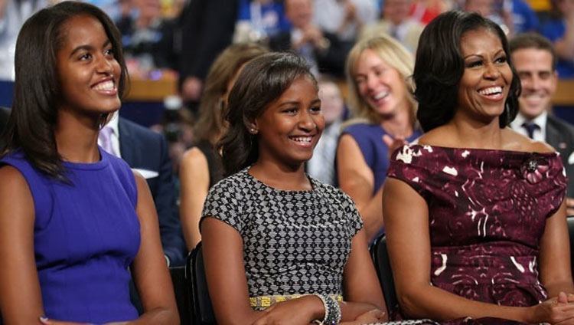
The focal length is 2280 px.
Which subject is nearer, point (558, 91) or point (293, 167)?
point (293, 167)

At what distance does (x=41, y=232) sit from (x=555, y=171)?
7.07ft

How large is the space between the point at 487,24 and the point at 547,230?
0.71 m

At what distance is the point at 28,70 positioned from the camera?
615 centimetres

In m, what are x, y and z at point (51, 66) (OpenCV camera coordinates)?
(-0.64, -0.26, 6.16)

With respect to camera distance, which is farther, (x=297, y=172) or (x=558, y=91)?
(x=558, y=91)

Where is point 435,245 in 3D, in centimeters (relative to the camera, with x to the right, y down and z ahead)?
(47, 26, 727)

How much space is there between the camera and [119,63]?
21.6 ft

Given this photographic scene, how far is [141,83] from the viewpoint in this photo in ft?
55.3

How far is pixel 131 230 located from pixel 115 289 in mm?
206

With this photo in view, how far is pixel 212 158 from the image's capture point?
917 cm

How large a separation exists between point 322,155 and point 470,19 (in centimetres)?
658

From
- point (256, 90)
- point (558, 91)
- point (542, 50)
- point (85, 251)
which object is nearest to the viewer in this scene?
point (85, 251)

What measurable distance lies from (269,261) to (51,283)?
911 mm

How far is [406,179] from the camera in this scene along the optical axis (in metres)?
7.24

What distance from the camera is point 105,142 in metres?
8.68

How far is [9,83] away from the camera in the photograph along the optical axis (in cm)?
884

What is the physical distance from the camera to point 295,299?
6582mm

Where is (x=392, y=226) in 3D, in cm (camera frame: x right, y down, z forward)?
(33, 20, 715)

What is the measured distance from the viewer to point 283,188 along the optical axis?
7090mm

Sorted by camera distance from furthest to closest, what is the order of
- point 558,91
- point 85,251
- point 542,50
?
1. point 558,91
2. point 542,50
3. point 85,251

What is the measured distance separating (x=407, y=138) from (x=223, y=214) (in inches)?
128

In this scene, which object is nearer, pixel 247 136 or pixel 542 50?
pixel 247 136
